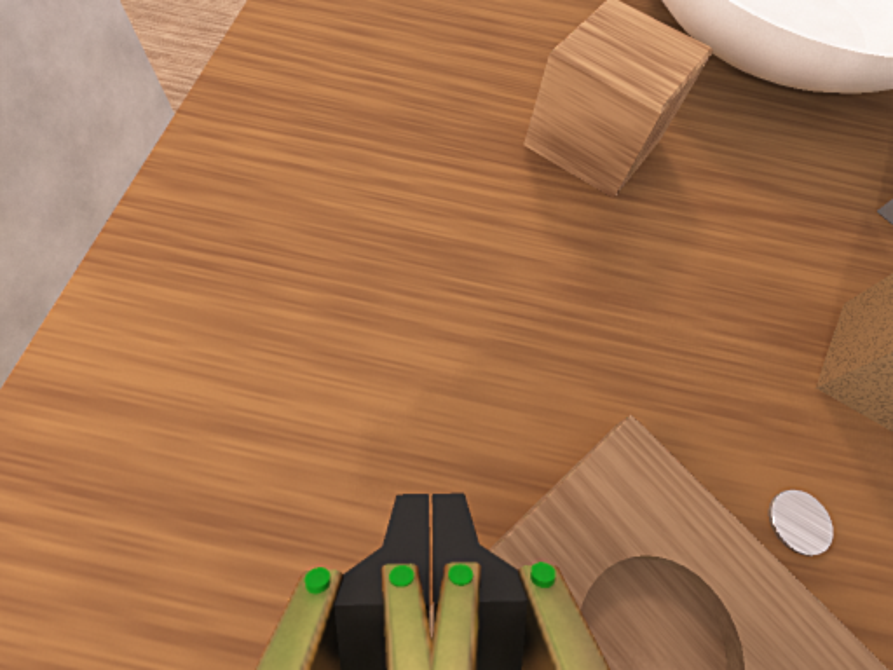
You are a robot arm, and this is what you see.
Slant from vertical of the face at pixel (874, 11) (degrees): 60
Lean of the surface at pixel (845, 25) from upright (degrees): 90
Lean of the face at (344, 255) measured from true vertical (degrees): 90
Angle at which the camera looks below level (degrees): 64
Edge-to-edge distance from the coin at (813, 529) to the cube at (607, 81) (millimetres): 124
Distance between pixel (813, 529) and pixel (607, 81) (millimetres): 161
